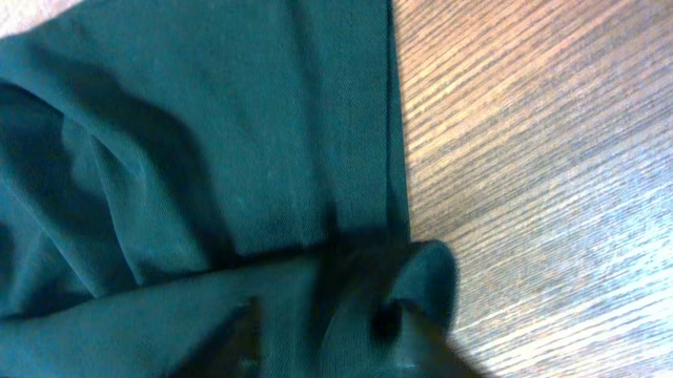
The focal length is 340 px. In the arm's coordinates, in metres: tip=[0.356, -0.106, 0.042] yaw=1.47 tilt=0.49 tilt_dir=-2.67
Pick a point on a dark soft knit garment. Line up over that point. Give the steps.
Dark soft knit garment: pixel (208, 256)
Where the gripper would land: (366, 269)
Offset right in the picture ≈ -0.074 m
Offset up in the picture ≈ 0.001 m
Picture right, in the arm's axes = (cos(yaw), sin(yaw)) = (cos(1.47), sin(1.47)) = (0.101, 0.995)
Picture up, in the arm's axes = (-sin(yaw), cos(yaw)) = (-0.995, 0.101)
Move = offset right × picture right + offset up × picture up = -0.074 × (0.101, 0.995) + 0.001 × (-0.995, 0.101) = (-0.008, -0.074) m
Target = tip + move = (0.356, -0.106) + (-0.008, -0.074) = (0.348, -0.180) m
Distance to move = √((-0.008)² + (-0.074)²) = 0.074 m
Lined up already (within 0.02 m)? 0.074 ≥ 0.02, so no
